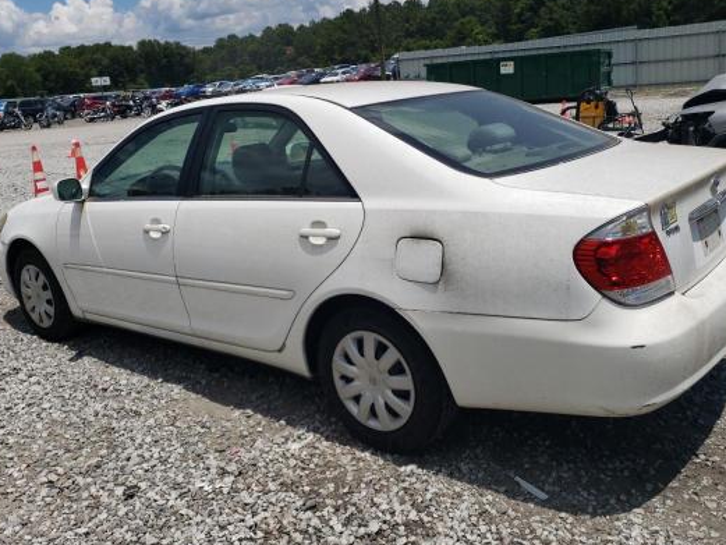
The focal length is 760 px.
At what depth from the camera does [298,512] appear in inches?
122

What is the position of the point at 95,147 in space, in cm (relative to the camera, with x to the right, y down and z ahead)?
(-851, -399, 2399)

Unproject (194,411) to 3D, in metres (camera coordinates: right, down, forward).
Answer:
(-0.92, 0.76, 4.11)

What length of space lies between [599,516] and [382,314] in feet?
3.82

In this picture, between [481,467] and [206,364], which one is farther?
[206,364]

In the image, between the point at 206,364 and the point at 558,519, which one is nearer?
the point at 558,519

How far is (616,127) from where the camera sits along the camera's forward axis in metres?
15.0

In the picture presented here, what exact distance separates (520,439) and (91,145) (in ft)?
78.8

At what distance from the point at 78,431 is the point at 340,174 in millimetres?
2008

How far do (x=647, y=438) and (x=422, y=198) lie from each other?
1519mm

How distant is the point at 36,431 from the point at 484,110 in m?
2.91

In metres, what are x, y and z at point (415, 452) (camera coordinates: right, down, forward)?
(0.24, 0.80, 3.38)

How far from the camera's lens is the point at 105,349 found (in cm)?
518

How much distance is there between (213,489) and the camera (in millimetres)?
3328

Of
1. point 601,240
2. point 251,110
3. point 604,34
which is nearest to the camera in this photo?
point 601,240

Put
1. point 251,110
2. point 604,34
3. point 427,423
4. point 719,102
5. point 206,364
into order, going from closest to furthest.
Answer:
point 427,423 → point 251,110 → point 206,364 → point 719,102 → point 604,34

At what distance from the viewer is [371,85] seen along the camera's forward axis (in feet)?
13.7

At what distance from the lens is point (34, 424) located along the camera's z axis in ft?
13.6

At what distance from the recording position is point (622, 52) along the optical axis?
99.7 ft

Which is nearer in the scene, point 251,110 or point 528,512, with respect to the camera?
point 528,512

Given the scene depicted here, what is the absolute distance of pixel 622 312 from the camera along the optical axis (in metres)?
2.71

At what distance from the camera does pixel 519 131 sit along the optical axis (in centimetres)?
369

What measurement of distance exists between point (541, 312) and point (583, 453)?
3.03 feet
